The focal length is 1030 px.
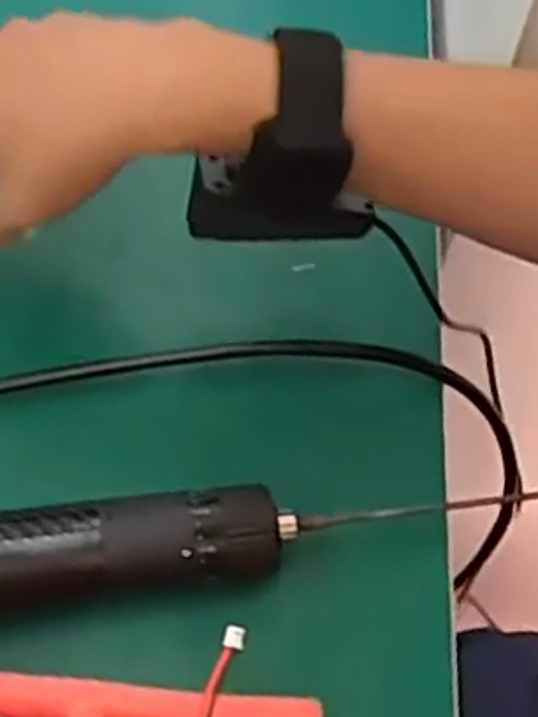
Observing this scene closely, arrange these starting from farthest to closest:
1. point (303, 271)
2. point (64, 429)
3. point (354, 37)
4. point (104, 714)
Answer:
point (354, 37) > point (303, 271) > point (64, 429) > point (104, 714)

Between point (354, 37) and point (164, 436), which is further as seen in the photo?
point (354, 37)

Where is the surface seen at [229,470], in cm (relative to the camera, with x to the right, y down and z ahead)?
(-1.7, 4.7, 43.3)

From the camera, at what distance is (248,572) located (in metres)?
0.37

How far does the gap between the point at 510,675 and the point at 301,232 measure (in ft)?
0.80

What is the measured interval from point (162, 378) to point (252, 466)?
53mm

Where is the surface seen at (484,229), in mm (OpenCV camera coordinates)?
(77, -46, 380)

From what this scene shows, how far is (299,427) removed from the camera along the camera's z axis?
43.3cm

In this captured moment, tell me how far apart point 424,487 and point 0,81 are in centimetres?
23.4

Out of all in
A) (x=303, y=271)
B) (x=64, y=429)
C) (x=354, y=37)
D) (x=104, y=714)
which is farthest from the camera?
(x=354, y=37)

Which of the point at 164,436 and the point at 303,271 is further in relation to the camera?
the point at 303,271

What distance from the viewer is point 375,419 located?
0.43 meters

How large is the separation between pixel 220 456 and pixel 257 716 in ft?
0.45

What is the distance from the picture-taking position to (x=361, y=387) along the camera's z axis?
43.2cm

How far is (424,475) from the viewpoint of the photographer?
1.435 ft

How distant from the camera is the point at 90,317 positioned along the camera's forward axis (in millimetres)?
485

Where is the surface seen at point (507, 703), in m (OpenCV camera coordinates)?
(0.110, 0.160, 0.487)

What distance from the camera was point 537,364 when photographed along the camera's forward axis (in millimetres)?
652

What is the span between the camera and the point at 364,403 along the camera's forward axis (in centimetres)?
43.4

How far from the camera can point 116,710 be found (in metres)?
0.31

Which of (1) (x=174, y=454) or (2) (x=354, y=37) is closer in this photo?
(1) (x=174, y=454)

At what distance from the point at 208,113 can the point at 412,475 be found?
17.9cm

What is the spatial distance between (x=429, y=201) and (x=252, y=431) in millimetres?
122
